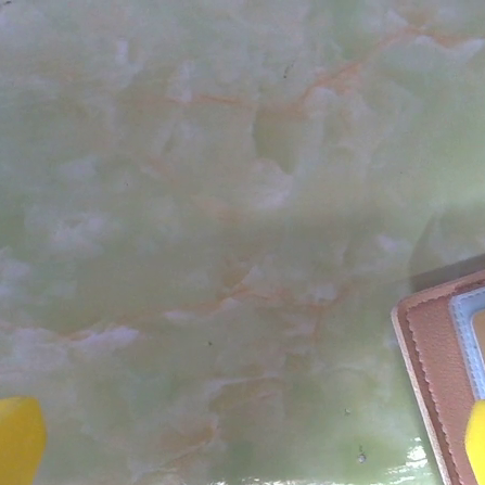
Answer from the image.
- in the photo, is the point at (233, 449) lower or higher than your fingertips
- Lower.
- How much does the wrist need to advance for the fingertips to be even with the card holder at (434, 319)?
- Around 3.1 centimetres.
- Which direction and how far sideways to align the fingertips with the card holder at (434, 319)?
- Right 5.2 centimetres.
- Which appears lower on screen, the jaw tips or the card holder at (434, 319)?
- The jaw tips.
